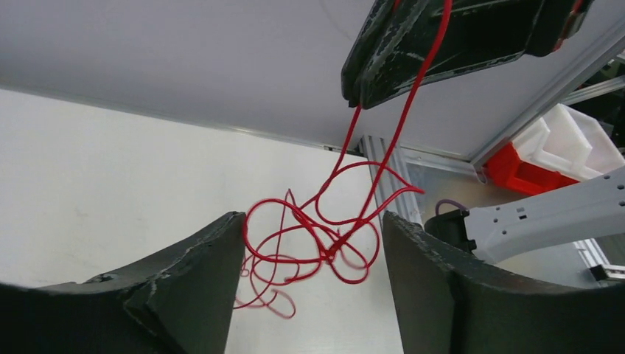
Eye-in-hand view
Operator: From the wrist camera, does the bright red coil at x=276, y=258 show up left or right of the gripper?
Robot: left
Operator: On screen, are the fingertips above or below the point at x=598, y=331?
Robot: above
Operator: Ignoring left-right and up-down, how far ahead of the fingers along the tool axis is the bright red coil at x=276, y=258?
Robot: 0.127 m
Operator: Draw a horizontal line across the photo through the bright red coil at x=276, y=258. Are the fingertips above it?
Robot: yes
